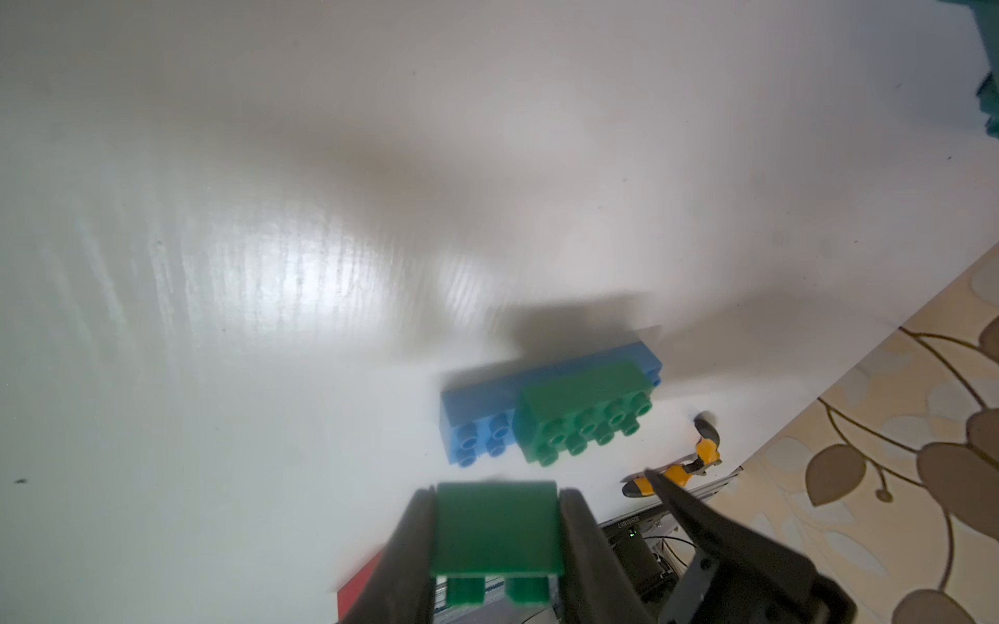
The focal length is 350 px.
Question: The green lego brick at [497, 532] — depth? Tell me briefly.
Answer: 3.1 inches.

